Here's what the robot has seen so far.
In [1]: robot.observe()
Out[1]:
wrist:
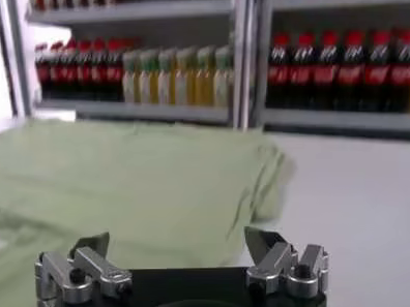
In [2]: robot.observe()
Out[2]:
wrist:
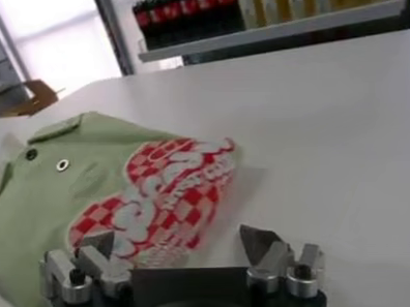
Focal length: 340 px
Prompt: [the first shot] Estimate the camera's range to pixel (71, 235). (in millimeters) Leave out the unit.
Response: 305

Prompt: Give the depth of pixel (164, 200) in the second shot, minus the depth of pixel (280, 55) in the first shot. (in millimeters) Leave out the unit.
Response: -467

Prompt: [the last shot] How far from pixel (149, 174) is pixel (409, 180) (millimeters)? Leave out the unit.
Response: 184

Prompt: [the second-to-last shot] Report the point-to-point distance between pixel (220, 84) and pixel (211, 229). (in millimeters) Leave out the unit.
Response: 487

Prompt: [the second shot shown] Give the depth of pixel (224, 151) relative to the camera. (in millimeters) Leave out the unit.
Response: 270

